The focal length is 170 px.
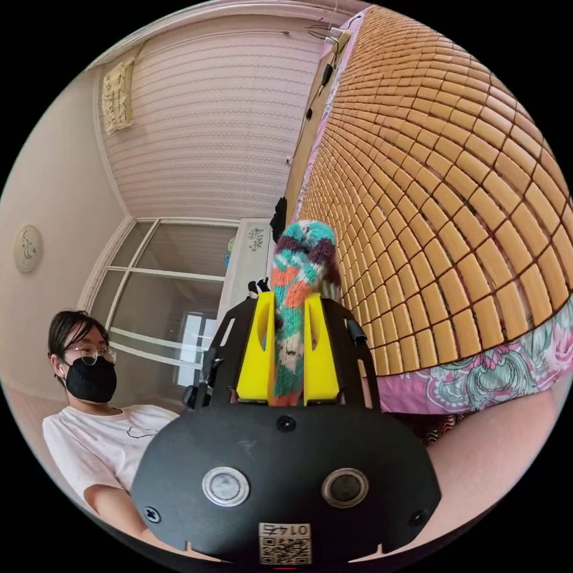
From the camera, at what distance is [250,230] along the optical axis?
223.2 cm

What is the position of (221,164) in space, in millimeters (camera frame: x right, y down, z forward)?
(-807, -1572, 1598)

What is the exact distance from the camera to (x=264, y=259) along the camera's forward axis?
80.13 inches

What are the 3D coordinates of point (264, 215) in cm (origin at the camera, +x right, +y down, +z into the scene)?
(-34.4, -116.3, 232.8)

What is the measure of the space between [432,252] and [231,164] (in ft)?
7.454

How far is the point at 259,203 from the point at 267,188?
10.79 inches

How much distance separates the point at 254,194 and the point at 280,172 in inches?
18.15

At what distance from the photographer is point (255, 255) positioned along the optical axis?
6.745ft

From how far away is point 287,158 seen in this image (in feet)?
5.262

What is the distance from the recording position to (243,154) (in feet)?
5.041

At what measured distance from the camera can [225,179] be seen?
178.9 centimetres

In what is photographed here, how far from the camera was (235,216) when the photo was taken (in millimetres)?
2308

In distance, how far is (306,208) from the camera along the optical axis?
869 mm

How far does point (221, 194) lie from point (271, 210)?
0.754 meters

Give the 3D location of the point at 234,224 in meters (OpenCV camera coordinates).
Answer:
(-0.817, -1.058, 2.388)

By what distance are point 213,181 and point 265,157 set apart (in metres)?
0.740

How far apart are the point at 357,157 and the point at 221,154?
1967mm

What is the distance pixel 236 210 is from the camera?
2229 mm
